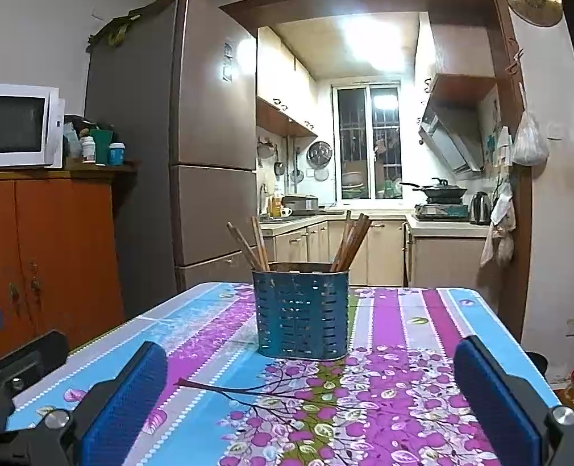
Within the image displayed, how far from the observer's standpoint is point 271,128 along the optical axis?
3259mm

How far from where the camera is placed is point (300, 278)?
0.50m

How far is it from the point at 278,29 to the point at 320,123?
57.47 inches

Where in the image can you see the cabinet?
[7,258]

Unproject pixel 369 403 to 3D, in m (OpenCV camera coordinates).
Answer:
(0.098, 0.207, 0.380)

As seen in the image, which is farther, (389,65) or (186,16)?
(389,65)

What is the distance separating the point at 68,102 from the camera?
1248 mm

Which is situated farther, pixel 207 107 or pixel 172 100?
pixel 207 107

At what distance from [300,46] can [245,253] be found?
9.301 ft

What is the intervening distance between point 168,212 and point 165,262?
0.18m

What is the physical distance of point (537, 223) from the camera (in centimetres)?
132.0

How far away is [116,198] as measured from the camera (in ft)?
4.12

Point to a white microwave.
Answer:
[3, 126]

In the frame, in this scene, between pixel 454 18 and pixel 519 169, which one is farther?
pixel 454 18

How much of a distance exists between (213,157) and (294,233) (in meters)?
1.20

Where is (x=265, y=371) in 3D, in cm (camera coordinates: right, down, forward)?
(-3.4, 20.2, 48.2)

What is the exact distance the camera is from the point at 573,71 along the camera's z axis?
3.836 feet

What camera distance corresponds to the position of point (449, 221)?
2173mm

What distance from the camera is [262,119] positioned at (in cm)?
287.0
